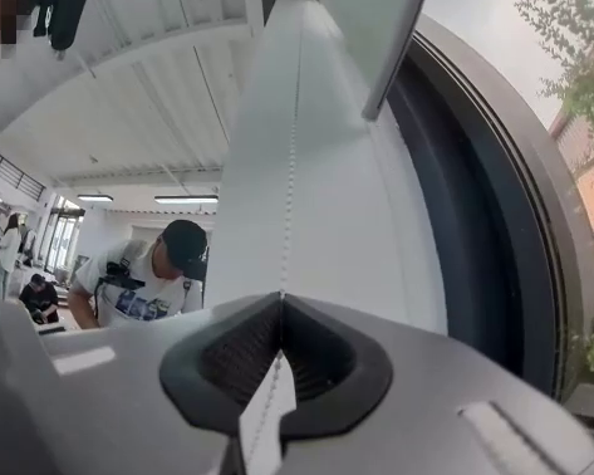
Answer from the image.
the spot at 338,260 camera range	17.2 cm
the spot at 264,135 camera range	19.2 cm
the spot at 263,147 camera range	18.8 cm
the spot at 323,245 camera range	17.4 cm
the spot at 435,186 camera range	18.0 cm
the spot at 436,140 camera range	17.9 cm
